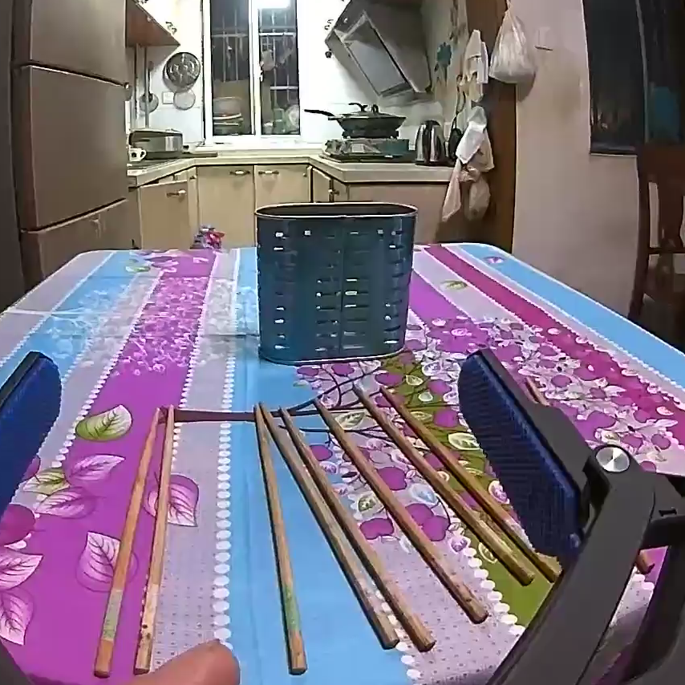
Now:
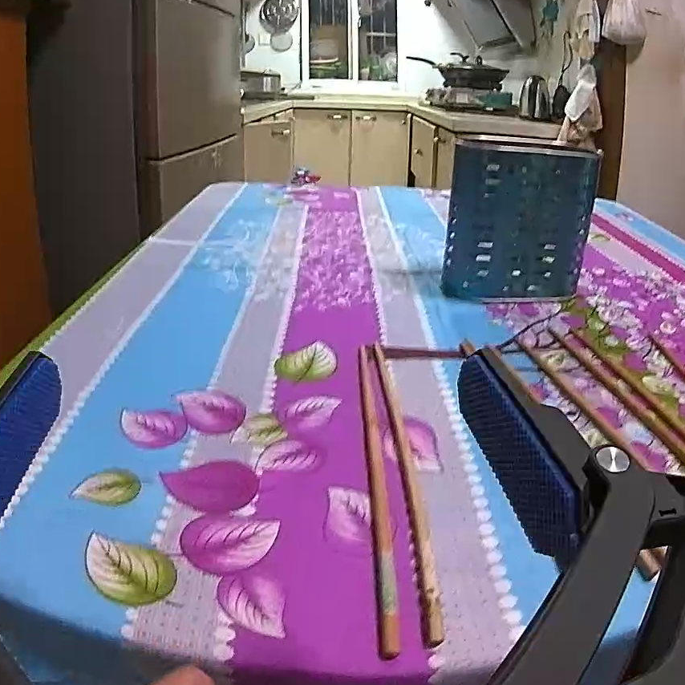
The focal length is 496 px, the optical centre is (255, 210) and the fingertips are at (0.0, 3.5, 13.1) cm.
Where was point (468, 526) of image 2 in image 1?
[204, 577]
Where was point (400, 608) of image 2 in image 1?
[116, 637]
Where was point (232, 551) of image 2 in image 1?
out of view
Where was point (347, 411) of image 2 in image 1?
[126, 468]
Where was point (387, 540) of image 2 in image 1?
[121, 579]
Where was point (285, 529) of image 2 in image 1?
[44, 563]
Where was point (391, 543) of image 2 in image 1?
[125, 583]
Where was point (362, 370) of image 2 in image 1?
[150, 432]
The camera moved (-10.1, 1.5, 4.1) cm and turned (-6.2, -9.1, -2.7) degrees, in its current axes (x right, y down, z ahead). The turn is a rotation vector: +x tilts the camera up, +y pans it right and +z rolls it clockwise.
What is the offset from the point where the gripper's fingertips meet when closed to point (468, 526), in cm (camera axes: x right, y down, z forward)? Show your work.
In image 1: (204, 577)
Lens distortion: too large to triangulate
Estimated depth ≈ 18.2 cm
Right of the camera ≈ 10.0 cm
Down from the camera ≈ 14.8 cm
From the fingertips = (right, down, depth) - fingertips = (10.0, 14.8, 18.2) - (0.0, 3.5, 13.1) = (10.0, 11.3, 5.1) cm
Between the fingers? no
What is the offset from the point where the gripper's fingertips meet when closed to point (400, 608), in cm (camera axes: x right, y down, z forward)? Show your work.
In image 1: (116, 637)
Lens distortion: too large to triangulate
Estimated depth ≈ 14.4 cm
Right of the camera ≈ 5.8 cm
Down from the camera ≈ 16.0 cm
From the fingertips = (right, down, depth) - fingertips = (5.8, 16.0, 14.4) - (0.0, 3.5, 13.1) = (5.8, 12.5, 1.3) cm
Between the fingers? no
